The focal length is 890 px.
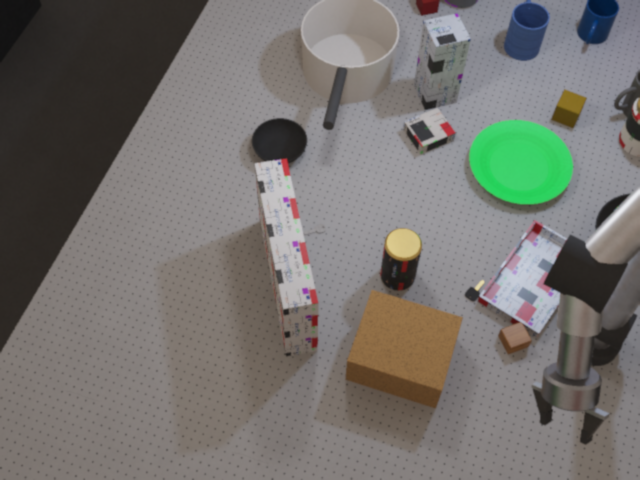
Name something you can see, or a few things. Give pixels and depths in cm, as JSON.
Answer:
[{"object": "plate", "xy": [521, 162], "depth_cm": 179.2}, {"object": "tray", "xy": [525, 280], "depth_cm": 165.7}]

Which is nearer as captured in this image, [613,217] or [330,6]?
[613,217]

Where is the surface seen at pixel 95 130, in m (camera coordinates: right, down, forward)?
(-0.663, -0.323, 2.636)

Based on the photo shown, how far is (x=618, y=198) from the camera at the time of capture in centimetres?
169.3

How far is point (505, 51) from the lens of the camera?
6.383 feet

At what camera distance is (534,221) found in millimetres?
1699

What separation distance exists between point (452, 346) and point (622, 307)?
0.28m

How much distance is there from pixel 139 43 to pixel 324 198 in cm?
132.2

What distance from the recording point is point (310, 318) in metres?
1.46

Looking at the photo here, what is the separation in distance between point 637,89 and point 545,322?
54.3cm

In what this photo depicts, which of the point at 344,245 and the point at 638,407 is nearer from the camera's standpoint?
the point at 638,407

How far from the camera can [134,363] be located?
1.57 metres

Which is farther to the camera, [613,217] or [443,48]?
[443,48]

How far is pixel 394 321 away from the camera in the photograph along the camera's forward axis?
152.2 cm

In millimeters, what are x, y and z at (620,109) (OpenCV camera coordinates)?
(617, -268, 1835)

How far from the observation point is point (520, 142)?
181.6 centimetres

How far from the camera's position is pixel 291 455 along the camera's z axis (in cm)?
148.9

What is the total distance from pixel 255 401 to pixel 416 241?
15.47 inches
